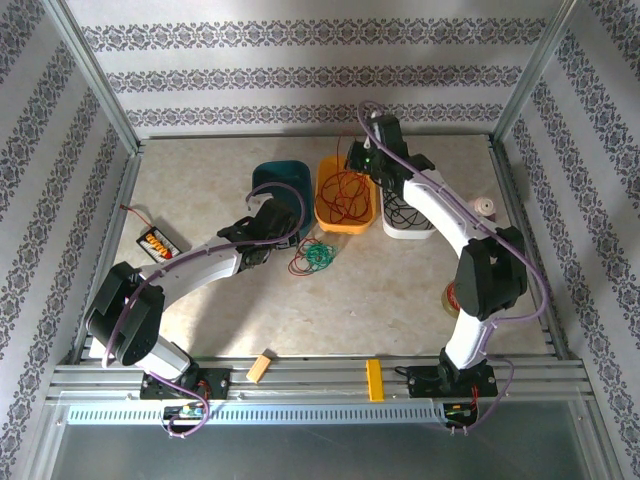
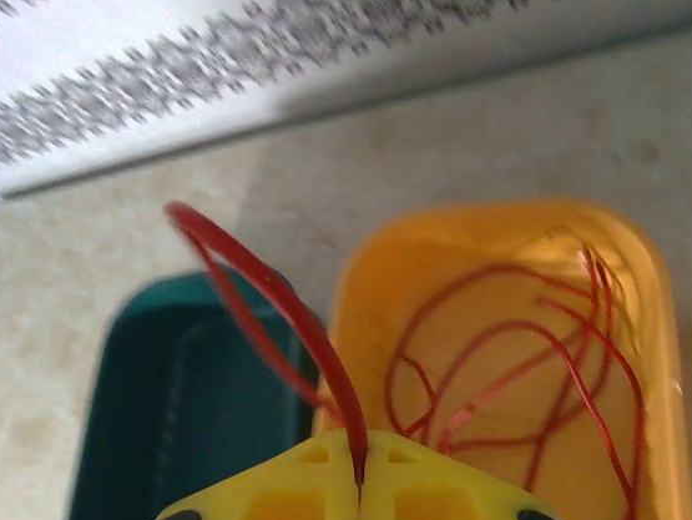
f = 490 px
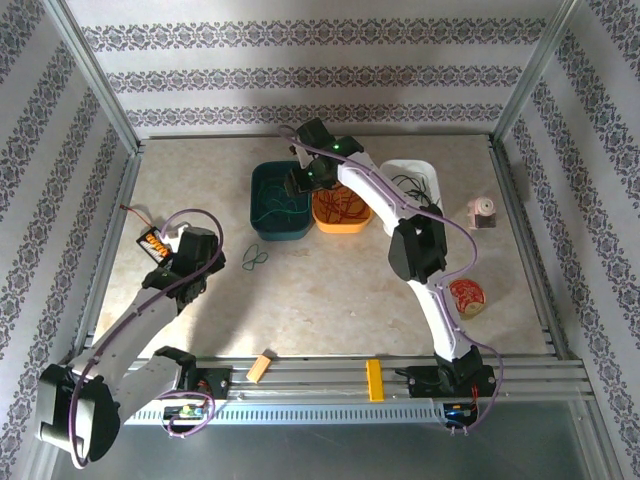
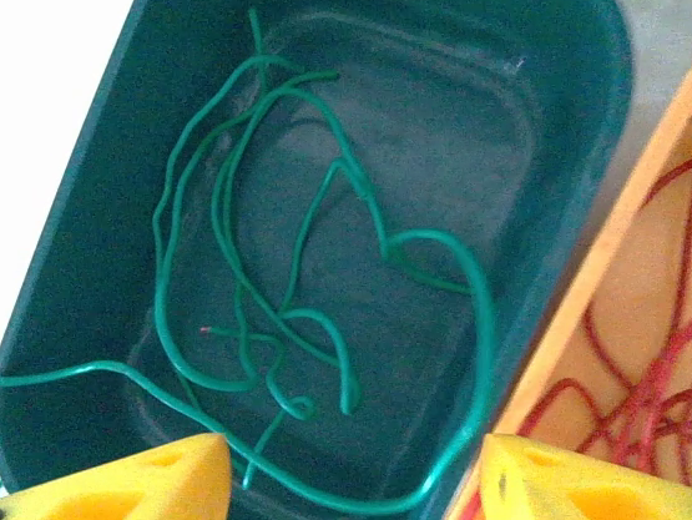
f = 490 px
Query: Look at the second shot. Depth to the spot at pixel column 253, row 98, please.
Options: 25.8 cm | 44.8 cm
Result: 44.8 cm
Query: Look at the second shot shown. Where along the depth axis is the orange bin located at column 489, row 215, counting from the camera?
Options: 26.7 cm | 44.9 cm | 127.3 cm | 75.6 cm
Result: 26.7 cm
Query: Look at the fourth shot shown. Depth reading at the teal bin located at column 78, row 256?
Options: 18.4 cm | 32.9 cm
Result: 18.4 cm
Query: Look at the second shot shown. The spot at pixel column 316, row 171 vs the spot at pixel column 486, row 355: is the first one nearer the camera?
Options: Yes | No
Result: No
